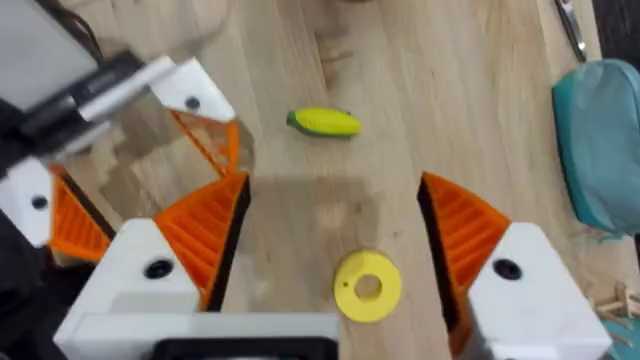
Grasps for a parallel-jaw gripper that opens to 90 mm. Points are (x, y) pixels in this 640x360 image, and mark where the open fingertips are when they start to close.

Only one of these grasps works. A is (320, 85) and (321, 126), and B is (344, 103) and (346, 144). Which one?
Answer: B

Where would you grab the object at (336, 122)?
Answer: [[321, 102], [323, 144]]

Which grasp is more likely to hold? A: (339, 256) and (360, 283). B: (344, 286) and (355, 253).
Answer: A

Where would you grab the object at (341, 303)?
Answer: [[335, 314], [364, 285]]

